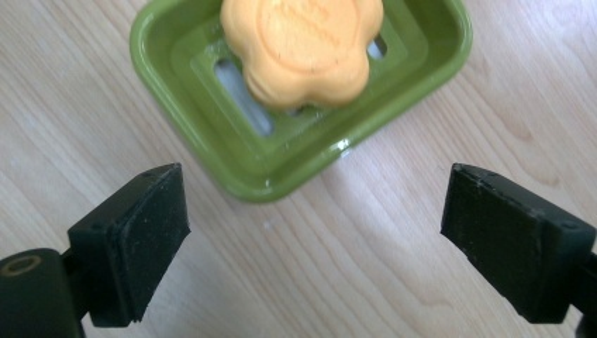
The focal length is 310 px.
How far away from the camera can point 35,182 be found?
149 millimetres

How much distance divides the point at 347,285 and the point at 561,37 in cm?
18.4

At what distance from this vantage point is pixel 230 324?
0.164 metres

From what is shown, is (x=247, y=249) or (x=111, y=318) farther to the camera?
(x=247, y=249)

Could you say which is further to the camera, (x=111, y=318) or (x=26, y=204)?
(x=26, y=204)

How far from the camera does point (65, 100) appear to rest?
0.147 m

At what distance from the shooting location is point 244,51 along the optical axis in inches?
4.36

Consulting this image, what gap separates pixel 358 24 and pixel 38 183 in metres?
0.165

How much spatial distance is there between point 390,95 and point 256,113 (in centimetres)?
6.0

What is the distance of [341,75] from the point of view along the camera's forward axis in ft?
0.367

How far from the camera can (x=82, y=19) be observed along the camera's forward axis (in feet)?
0.476

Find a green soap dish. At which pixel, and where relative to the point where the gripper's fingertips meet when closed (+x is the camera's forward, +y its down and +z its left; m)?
(183, 126), offset (0.003, -0.023, 0.052)

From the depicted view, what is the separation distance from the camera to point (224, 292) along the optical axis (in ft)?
0.532

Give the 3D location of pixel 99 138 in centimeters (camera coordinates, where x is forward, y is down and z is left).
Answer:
(15.0, -1.5, 9.8)

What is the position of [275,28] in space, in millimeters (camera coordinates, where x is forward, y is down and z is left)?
(107, -49, 8)

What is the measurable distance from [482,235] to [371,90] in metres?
0.083

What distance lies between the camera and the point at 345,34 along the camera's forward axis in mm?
110

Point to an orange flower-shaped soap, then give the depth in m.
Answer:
(307, 41), 0.109 m
